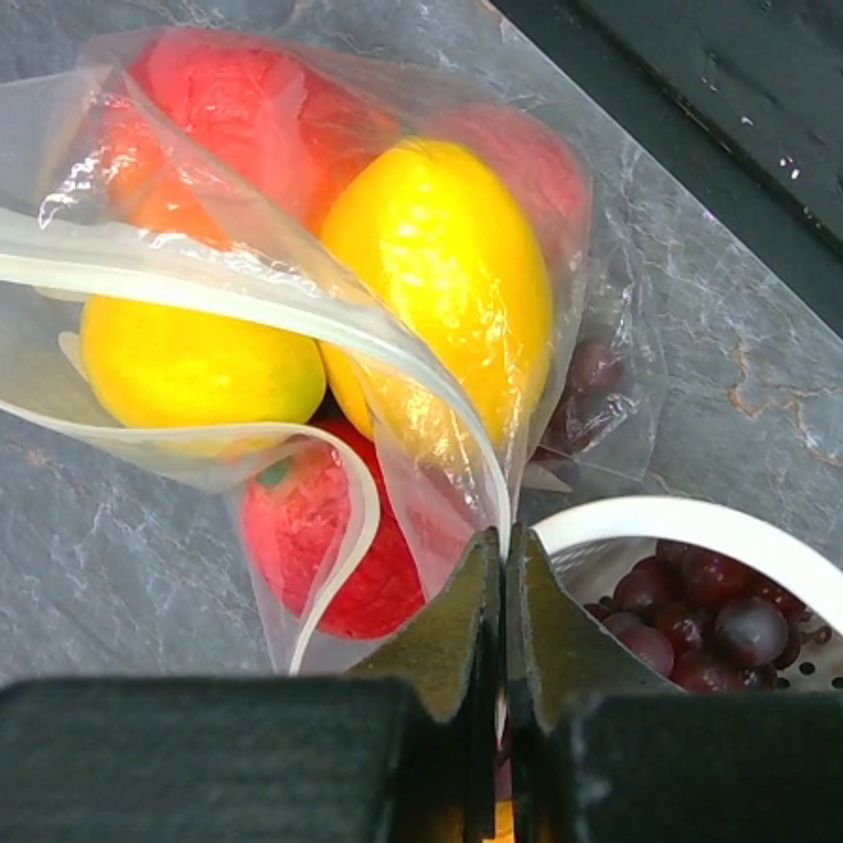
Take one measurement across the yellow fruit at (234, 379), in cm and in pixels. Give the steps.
Real size ≈ 5.5 cm
Edges: (82, 355), (323, 394)
Apparent size = sqrt((323 - 82)^2 + (394 - 355)^2) = 244 px
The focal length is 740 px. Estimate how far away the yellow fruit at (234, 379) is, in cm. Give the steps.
Depth = focal length * real size / apparent size = 740 * 5.5 / 244 = 16.7 cm
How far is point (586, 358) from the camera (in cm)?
28.8
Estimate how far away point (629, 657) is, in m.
0.082
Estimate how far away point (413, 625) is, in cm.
9.5
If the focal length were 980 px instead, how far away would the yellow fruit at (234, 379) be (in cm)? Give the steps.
Depth = focal length * real size / apparent size = 980 * 5.5 / 244 = 22.1 cm
